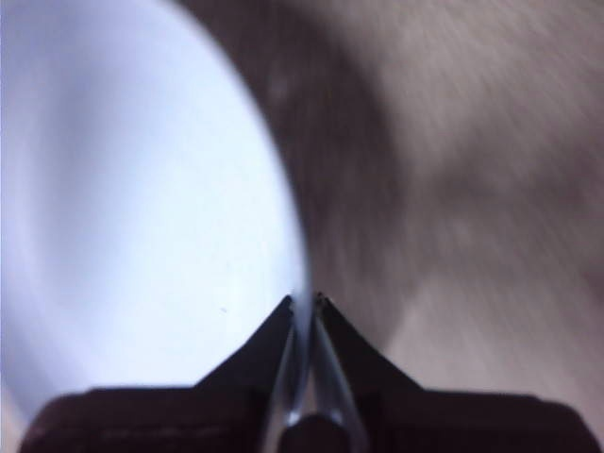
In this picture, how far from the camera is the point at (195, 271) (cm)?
About 16.3cm

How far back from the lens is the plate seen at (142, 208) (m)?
About 0.169m

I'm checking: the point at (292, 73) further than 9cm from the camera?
Yep

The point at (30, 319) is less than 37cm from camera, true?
Yep

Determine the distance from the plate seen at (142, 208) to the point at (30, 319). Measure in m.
About 0.081m

